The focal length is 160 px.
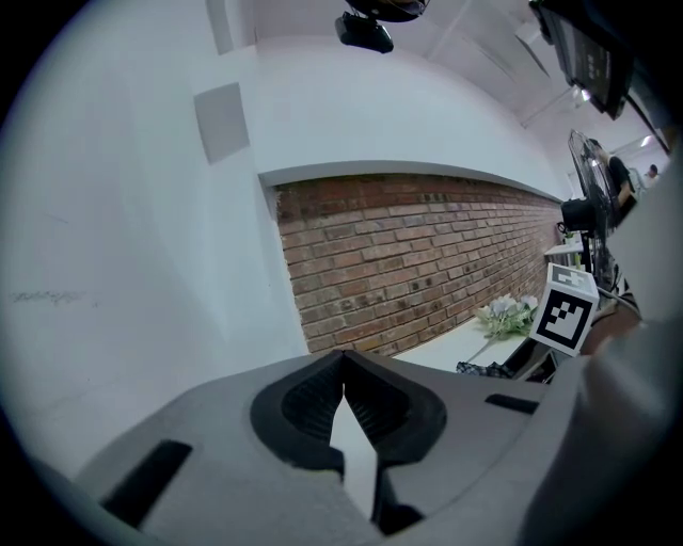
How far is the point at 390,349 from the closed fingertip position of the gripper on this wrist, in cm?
64.1

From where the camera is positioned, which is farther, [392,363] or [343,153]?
[343,153]

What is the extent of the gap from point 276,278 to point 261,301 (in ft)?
0.360

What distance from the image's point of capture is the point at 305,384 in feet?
0.229

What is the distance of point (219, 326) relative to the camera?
0.350 meters

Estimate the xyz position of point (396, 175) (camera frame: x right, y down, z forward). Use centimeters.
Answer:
(27.6, -49.4, 72.5)

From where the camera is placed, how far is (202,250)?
34.8 cm

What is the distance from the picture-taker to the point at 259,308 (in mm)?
385

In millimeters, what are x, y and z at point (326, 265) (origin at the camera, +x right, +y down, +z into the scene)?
(-63, -29, 630)

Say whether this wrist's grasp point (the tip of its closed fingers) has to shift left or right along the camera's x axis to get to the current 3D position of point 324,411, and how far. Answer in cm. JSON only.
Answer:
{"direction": "left", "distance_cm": 1.9}

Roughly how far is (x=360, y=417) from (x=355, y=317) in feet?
1.836

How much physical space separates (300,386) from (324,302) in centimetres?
55.6

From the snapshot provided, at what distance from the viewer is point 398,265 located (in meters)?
0.687

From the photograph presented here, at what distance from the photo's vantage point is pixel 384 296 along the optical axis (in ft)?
2.174

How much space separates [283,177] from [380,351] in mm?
796

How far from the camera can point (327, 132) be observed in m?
0.509

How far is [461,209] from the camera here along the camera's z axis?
0.794m

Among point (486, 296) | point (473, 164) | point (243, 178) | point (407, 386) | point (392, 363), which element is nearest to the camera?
point (407, 386)

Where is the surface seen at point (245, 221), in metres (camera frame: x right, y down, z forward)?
(-0.263, -0.141, 0.393)

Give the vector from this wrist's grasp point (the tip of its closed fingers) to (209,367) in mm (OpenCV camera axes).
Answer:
(-289, 149, 146)

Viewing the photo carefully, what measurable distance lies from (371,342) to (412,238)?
0.505 meters

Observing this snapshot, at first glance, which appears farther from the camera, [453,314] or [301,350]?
[453,314]

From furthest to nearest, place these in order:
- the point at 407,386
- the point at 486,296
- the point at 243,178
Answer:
1. the point at 486,296
2. the point at 243,178
3. the point at 407,386

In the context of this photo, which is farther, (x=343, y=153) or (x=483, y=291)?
(x=483, y=291)

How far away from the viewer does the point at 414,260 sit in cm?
70.3

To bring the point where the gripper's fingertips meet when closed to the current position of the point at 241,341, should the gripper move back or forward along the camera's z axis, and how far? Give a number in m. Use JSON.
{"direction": "forward", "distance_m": 0.256}

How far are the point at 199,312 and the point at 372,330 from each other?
592 mm
